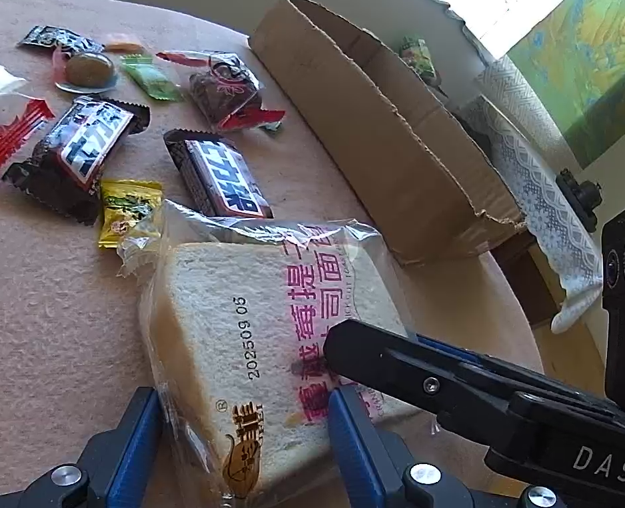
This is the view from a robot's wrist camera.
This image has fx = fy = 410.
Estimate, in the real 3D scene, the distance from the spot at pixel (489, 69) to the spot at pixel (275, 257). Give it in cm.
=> Approx. 121.4 cm.
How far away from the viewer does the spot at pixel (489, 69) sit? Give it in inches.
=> Approx. 41.6 in.
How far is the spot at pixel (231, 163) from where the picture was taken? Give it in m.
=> Approx. 0.185 m.
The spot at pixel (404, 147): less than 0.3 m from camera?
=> Yes.
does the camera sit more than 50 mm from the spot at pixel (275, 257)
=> Yes.
